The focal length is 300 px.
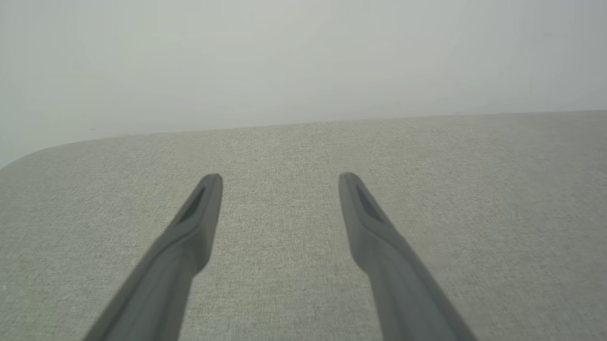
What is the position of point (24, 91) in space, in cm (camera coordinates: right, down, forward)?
(-56.5, -16.0, 54.7)

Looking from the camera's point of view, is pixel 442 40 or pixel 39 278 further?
pixel 442 40

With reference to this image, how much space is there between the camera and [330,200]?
0.865 feet

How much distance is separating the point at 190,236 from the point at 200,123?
578mm

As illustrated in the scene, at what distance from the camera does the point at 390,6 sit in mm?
508

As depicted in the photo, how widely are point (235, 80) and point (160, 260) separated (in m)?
0.542

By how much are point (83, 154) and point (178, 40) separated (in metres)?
0.266

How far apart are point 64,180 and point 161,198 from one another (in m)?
0.145

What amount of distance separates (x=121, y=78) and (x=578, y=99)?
965 millimetres

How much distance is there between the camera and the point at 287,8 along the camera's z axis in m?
0.497

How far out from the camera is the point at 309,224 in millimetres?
239

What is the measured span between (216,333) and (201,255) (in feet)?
0.398

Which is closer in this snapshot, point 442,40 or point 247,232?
point 247,232

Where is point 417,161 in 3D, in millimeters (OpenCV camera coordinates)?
(120, -10, 312)

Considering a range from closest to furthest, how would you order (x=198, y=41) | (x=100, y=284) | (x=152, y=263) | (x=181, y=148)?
(x=152, y=263)
(x=100, y=284)
(x=181, y=148)
(x=198, y=41)

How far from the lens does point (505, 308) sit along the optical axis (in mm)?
179

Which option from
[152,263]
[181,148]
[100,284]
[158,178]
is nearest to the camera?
[152,263]

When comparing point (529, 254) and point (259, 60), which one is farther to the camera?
point (259, 60)

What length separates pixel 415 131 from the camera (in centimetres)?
37.6

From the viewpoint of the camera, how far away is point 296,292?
0.631 feet

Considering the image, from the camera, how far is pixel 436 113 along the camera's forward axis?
635 millimetres

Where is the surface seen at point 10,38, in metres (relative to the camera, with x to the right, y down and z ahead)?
(-0.543, -0.245, 0.489)

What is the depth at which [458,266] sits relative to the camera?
8.03 inches
